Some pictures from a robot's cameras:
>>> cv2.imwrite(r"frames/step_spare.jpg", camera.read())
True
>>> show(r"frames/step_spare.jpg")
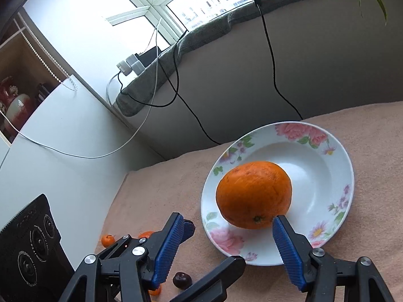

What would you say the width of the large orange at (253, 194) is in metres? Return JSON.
{"estimate_m": 0.073}
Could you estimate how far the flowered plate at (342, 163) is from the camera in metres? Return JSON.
{"estimate_m": 0.147}
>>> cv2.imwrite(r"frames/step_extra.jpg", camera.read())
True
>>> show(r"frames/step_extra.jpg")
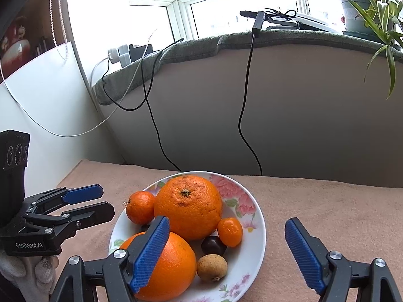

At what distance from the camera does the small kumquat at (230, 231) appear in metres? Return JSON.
{"estimate_m": 0.154}
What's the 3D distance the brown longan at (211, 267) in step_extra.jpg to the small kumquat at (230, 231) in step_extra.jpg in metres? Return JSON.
{"estimate_m": 0.037}
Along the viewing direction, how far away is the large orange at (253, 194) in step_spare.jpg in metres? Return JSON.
{"estimate_m": 0.145}
